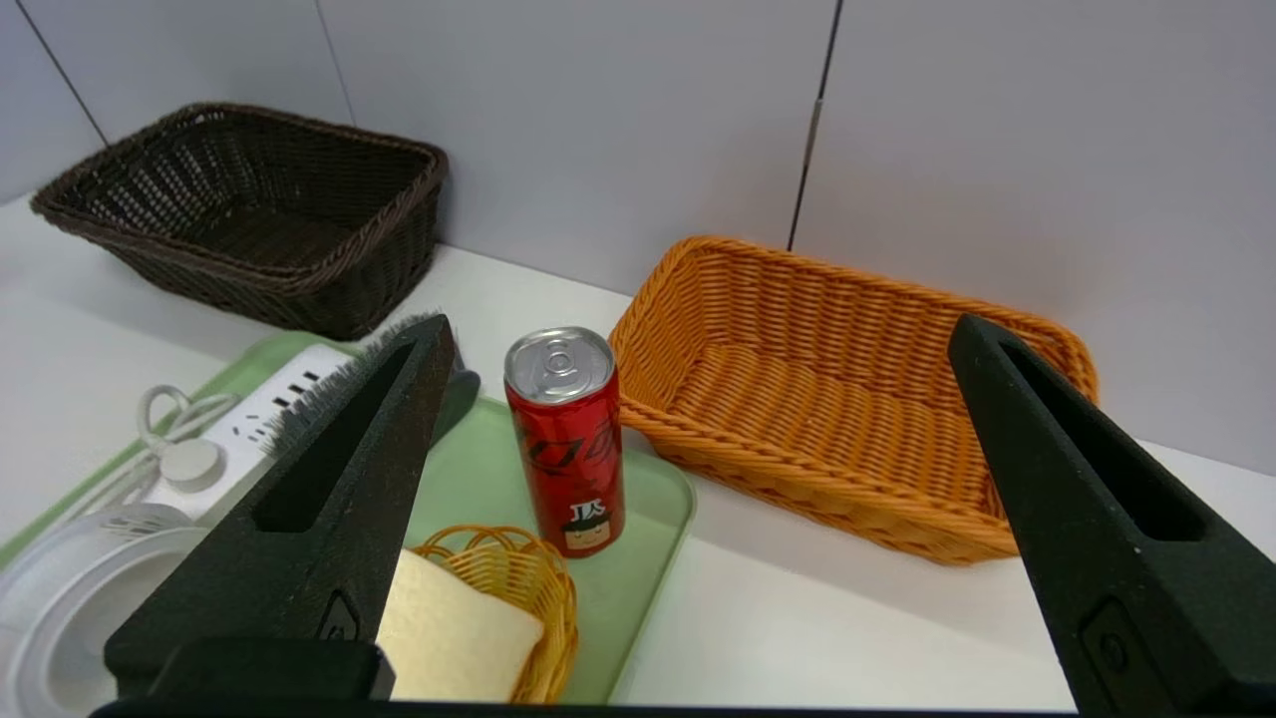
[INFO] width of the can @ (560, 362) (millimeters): 52
